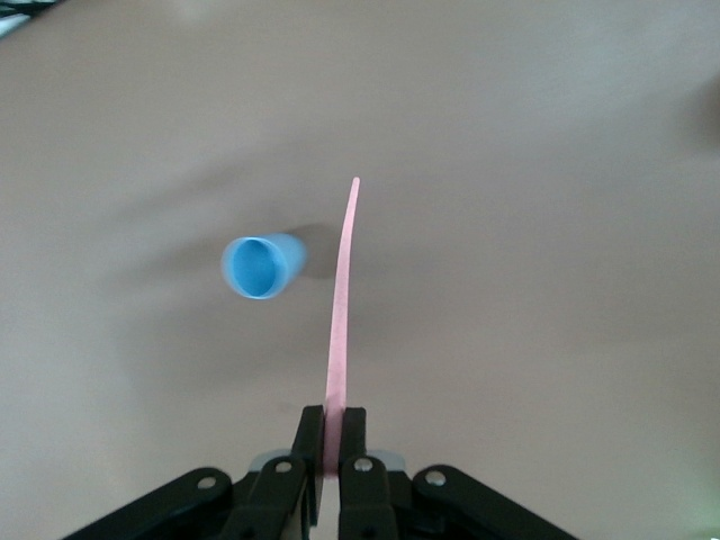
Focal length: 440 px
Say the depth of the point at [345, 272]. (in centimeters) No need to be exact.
23 cm.
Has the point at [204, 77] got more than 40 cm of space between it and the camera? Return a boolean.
True
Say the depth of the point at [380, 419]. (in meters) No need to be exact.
0.67 m.
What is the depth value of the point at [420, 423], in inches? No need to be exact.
26 in.
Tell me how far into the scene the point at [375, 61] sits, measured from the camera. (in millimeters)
536 mm.
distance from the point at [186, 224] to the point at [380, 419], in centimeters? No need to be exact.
42 cm.
